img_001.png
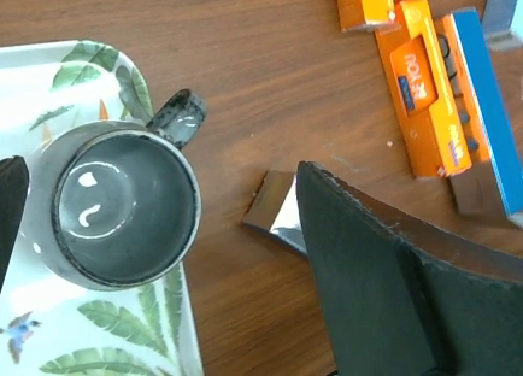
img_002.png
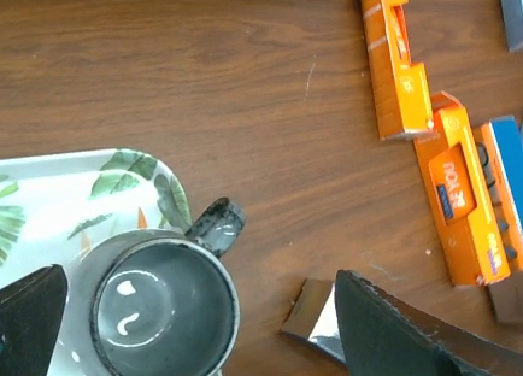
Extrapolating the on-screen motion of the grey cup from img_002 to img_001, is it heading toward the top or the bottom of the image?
The top
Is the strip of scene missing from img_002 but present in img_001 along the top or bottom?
Bottom
